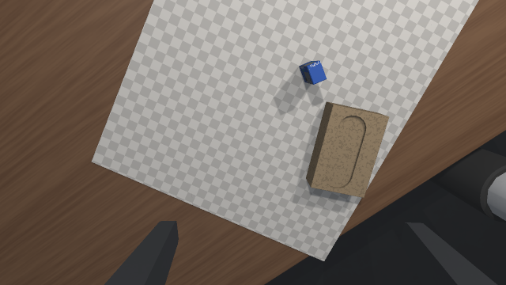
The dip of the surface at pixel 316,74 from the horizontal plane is 0°.
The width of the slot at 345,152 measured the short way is 4 centimetres.
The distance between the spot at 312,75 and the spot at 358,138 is 11 centimetres.
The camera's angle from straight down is 13°.
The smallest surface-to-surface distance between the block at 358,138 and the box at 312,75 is 4 centimetres.
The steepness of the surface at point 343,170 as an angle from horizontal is 0°.
